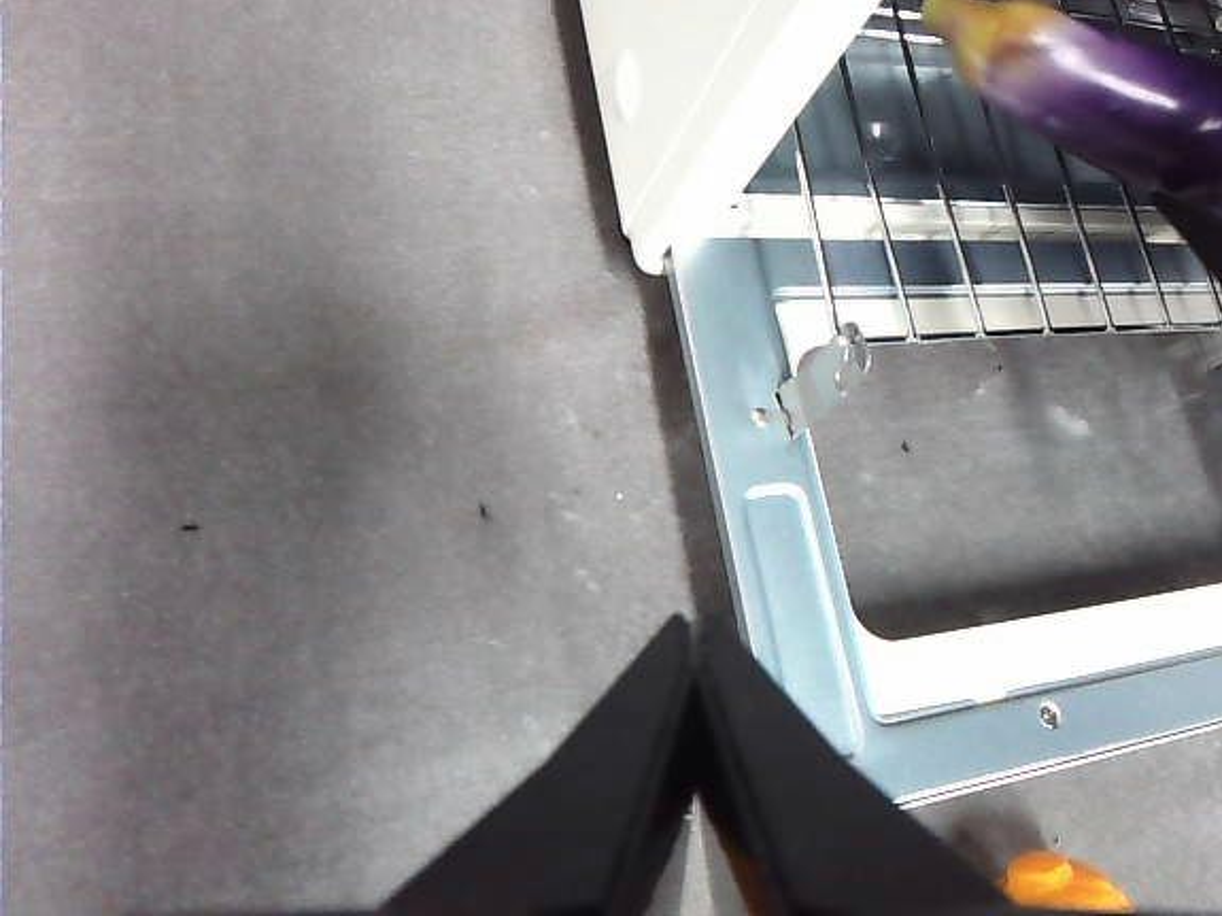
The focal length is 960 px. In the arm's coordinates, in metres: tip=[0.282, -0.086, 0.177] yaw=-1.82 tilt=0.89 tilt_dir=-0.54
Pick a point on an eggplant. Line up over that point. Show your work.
Eggplant: pixel (1191, 96)
Going straight down, the gripper lands at: (506, 782)
Gap right in the picture ≈ 0.149 m
Gap up in the picture ≈ 0.163 m
Picture right, in the arm's axes = (cos(yaw), sin(yaw)) = (cos(-1.82), sin(-1.82)) = (-0.247, -0.969)
Picture up, in the arm's axes = (-sin(yaw), cos(yaw)) = (0.969, -0.247)
Move = gap right × picture right + gap up × picture up = 0.149 × (-0.247, -0.969) + 0.163 × (0.969, -0.247) = (0.121, -0.185) m
Target = tip + move = (0.282, -0.086) + (0.121, -0.185) = (0.403, -0.271) m
Length of the move = √(0.121² + (-0.185)²) = 0.221 m
Lined up already (within 0.02 m)? 0.221 ≥ 0.02, so no
